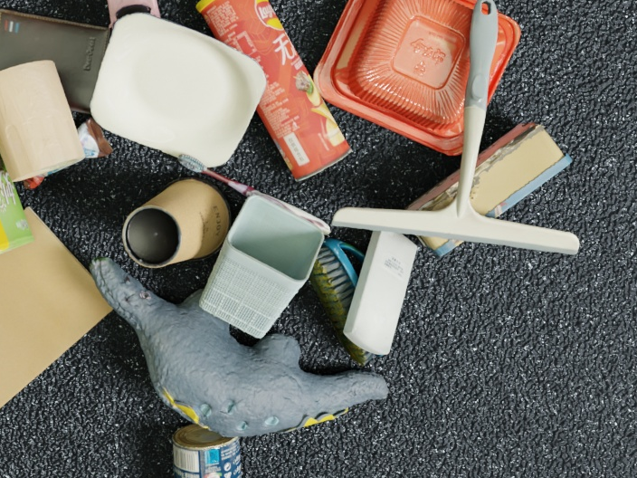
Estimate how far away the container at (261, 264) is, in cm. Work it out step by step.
Edge pixels: (292, 212), (231, 325)
Actual span across the line of sight: about 13.4 cm
Span in the image = sqrt((292 - 231)^2 + (325 - 212)^2) = 128 px
Focal length: about 830 px
Depth = focal length * actual span / span in the image = 830 * 13.4 / 128 = 86.9 cm
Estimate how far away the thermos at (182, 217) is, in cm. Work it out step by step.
Edge pixels: (124, 222), (230, 222)
Actual span across the line of sight: about 11.1 cm
Span in the image = 230 - 124 = 106 px
Depth = focal length * actual span / span in the image = 830 * 11.1 / 106 = 86.9 cm
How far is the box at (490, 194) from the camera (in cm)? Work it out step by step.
Edge pixels: (420, 238), (553, 140)
Actual span across the line of sight: about 17.5 cm
Span in the image = sqrt((553 - 420)^2 + (238 - 140)^2) = 165 px
Depth = focal length * actual span / span in the image = 830 * 17.5 / 165 = 88.0 cm
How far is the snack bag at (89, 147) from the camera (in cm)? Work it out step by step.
Edge pixels: (27, 188), (103, 131)
Actual span across the line of sight: about 10.3 cm
Span in the image = sqrt((103 - 27)^2 + (188 - 131)^2) = 95 px
Depth = focal length * actual span / span in the image = 830 * 10.3 / 95 = 90.0 cm
